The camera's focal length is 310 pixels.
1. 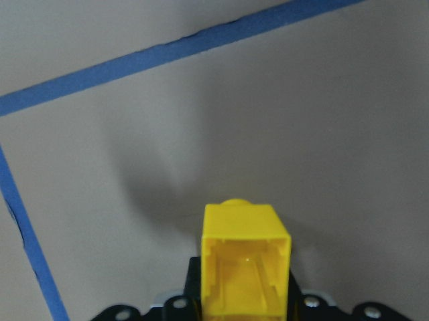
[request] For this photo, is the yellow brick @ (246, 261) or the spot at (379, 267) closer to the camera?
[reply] yellow brick @ (246, 261)
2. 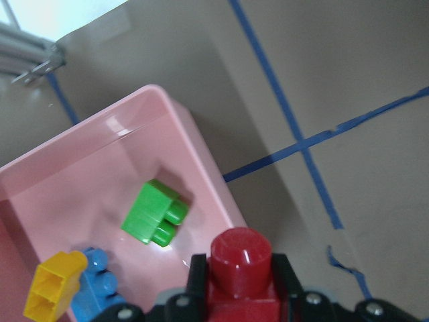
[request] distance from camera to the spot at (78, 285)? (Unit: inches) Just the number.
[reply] 14.2
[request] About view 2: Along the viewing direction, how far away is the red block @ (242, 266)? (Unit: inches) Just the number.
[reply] 5.1
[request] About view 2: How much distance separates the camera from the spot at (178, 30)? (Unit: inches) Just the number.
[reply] 14.0
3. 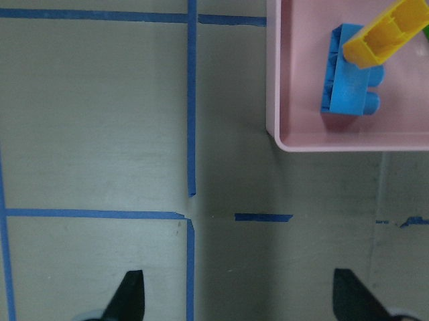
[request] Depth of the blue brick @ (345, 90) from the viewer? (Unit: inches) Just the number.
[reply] 13.4
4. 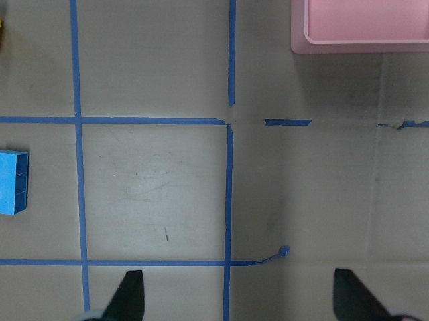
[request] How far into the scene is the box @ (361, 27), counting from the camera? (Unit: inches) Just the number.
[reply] 18.7
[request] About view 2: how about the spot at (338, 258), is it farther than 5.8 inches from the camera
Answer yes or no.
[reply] Yes
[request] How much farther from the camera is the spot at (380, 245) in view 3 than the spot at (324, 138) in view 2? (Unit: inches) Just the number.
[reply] 2.4
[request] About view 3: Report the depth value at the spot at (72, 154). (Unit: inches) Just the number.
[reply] 15.2
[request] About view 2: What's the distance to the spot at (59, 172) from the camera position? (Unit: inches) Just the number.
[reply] 15.6
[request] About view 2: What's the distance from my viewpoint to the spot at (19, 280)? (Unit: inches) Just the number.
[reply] 16.0
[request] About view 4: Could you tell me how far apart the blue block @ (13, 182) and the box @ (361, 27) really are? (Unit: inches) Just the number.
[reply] 22.9
